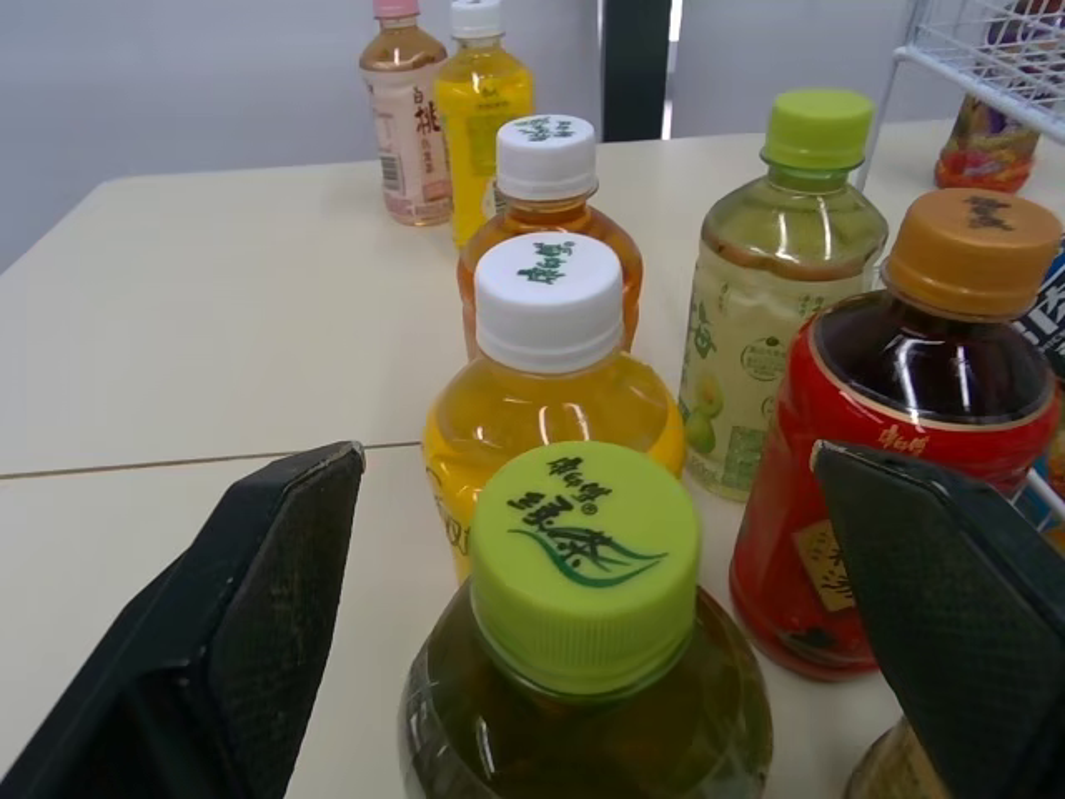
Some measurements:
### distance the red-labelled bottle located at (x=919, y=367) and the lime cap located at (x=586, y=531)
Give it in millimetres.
They're about 111 millimetres apart.

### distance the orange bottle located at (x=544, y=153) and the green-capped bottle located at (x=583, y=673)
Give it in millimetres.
They're about 151 millimetres apart.

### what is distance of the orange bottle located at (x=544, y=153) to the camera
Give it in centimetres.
It's roughly 18.6 centimetres from the lens.

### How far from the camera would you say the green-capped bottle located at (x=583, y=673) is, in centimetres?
I'd estimate 7.4 centimetres.

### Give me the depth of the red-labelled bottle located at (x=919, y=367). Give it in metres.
Roughly 0.149 metres.

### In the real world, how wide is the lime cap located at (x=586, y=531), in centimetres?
My estimate is 2.6 centimetres.

